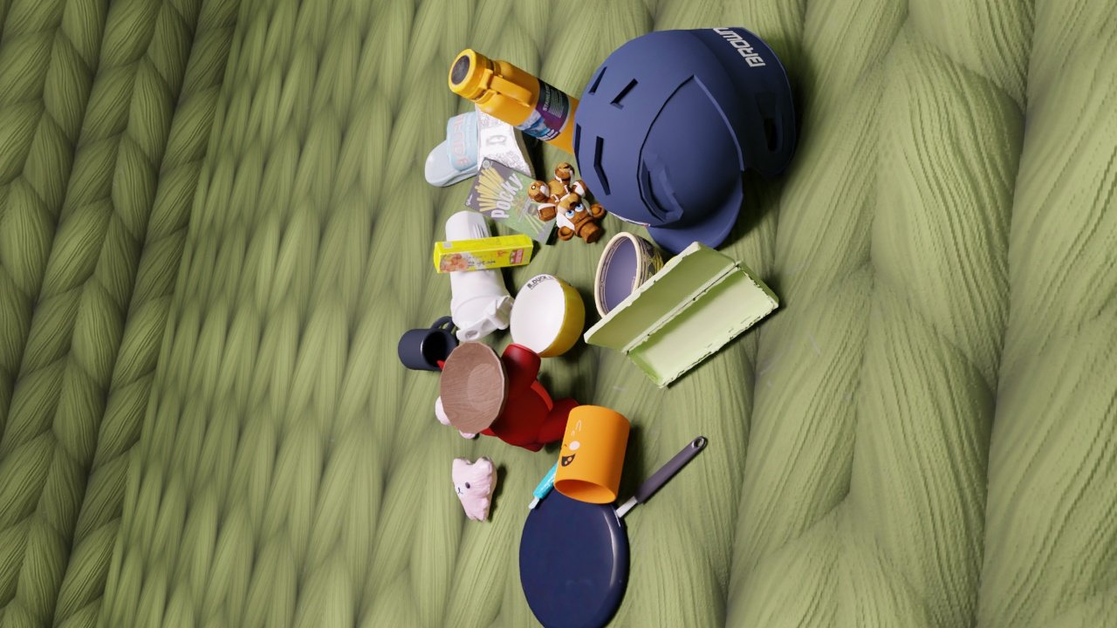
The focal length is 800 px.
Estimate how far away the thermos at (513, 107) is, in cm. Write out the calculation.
Opposite edges: (451, 65), (574, 126)
Actual span across the line of sight: about 19.3 cm
Span in pixels = sqrt((574 - 451)^2 + (126 - 65)^2) = 137 px
Depth = focal length * actual span / span in pixels = 800 * 19.3 / 137 = 112.7 cm
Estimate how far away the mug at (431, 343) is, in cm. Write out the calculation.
Opposite edges: (398, 343), (458, 343)
Actual span across the line of sight: about 10.1 cm
Span in pixels = 458 - 398 = 60 px
Depth = focal length * actual span / span in pixels = 800 * 10.1 / 60 = 134.7 cm
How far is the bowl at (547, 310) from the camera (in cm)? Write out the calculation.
Opposite edges: (546, 273), (546, 358)
Actual span across the line of sight: about 11.7 cm
Span in pixels = 358 - 273 = 85 px
Depth = focal length * actual span / span in pixels = 800 * 11.7 / 85 = 110.1 cm
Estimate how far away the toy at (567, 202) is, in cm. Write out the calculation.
Opposite edges: (543, 181), (590, 243)
Actual span across the line of sight: about 11.1 cm
Span in pixels = sqrt((590 - 543)^2 + (243 - 181)^2) = 78 px
Depth = focal length * actual span / span in pixels = 800 * 11.1 / 78 = 113.8 cm
